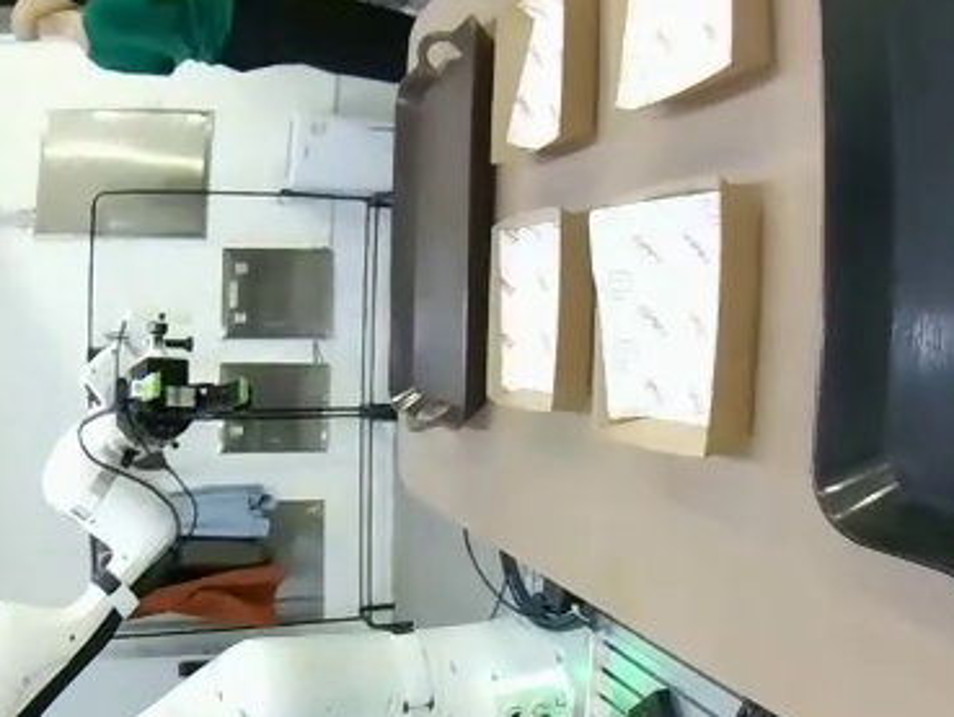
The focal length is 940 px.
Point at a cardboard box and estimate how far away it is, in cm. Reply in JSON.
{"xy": [673, 254], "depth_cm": 50.3}
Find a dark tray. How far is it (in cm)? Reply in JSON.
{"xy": [443, 122], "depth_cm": 92.9}
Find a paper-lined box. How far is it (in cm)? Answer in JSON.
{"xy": [546, 91], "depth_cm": 64.9}
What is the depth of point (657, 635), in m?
0.568
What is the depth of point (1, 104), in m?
3.347
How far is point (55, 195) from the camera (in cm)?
349.5
